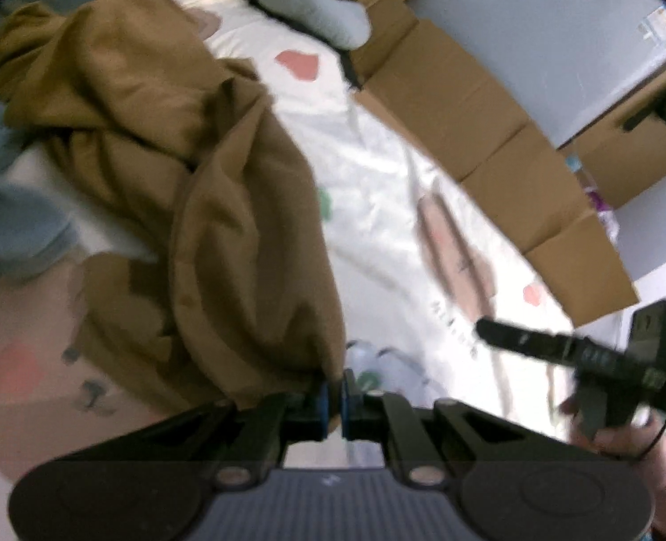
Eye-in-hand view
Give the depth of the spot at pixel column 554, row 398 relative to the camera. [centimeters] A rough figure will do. I'd say 45 centimeters.
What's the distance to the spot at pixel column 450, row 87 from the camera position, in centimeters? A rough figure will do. Roughly 54 centimeters.
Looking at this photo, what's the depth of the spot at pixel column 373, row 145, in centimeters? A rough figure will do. I'd say 47 centimeters.
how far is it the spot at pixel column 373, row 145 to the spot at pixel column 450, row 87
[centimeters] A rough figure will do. Straight line: 25 centimeters.
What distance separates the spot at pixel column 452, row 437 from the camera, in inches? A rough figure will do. Maybe 3 inches.
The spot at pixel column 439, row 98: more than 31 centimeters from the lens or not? yes
